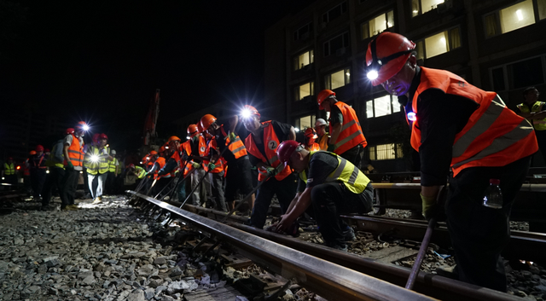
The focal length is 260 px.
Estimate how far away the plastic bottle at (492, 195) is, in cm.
137.0
